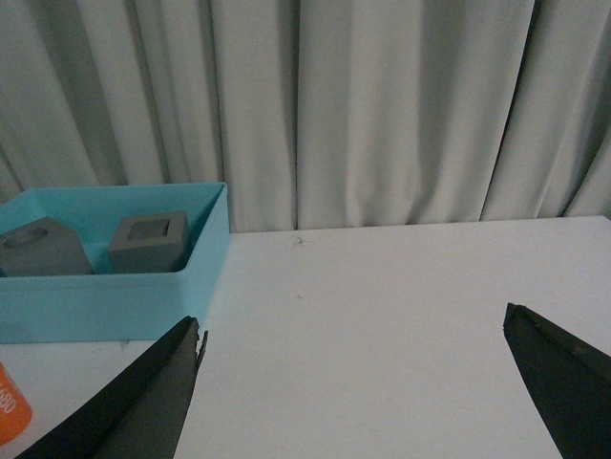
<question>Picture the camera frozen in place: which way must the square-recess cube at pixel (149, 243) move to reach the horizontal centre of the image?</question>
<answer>Right.</answer>
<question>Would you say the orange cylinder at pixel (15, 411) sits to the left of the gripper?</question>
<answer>Yes.</answer>
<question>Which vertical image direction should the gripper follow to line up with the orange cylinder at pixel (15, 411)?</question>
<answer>Down.</answer>
